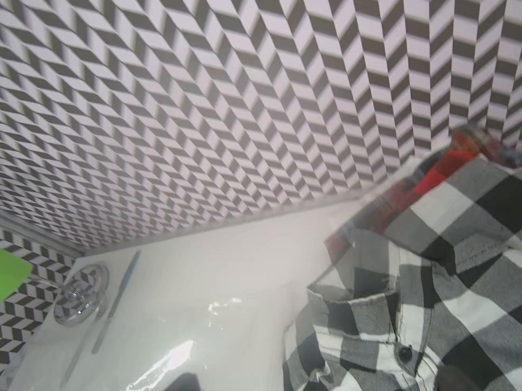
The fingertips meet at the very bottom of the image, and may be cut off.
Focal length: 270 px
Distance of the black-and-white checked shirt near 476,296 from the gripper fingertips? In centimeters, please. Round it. 20cm
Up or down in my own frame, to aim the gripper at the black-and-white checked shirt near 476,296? down
